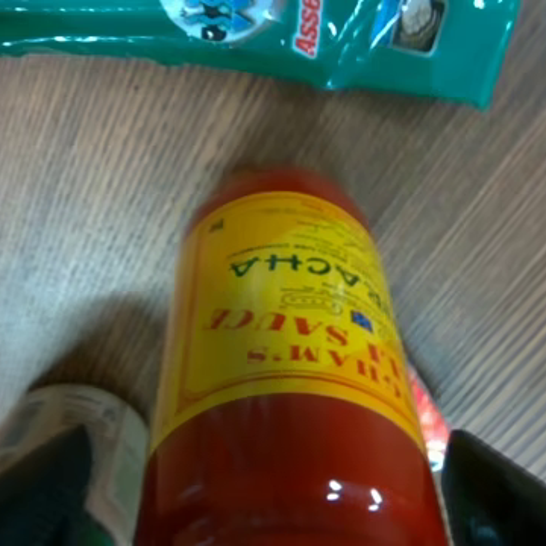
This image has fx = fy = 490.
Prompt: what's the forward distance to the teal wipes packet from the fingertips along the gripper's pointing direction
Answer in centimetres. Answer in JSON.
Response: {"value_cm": 8.2}

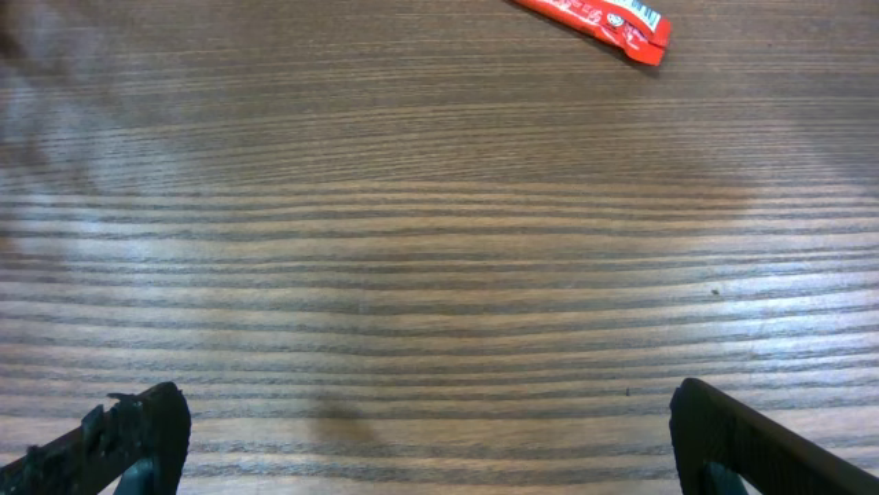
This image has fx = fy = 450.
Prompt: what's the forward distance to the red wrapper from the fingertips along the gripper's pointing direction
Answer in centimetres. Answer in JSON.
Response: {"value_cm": 16.0}

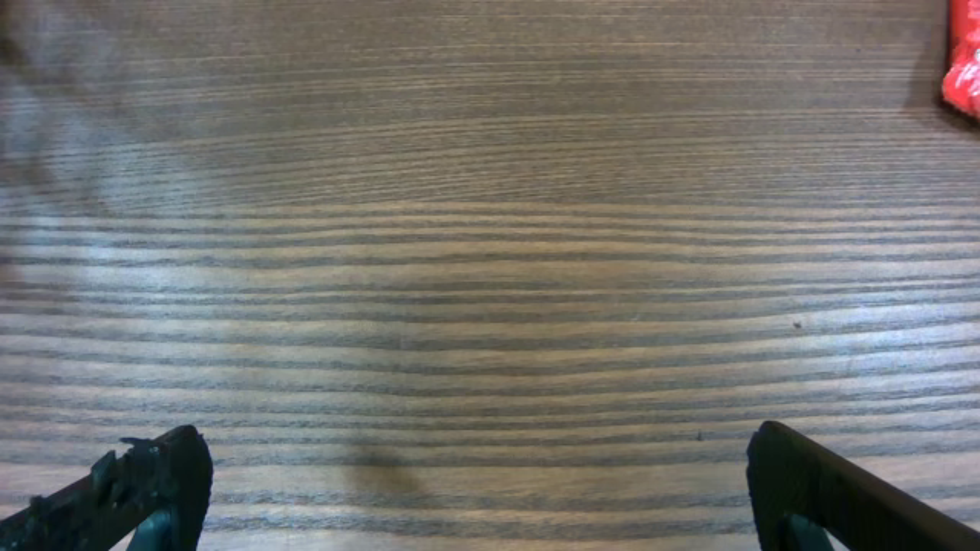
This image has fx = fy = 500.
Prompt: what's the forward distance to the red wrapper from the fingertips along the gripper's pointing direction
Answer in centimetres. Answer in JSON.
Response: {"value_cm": 16.4}

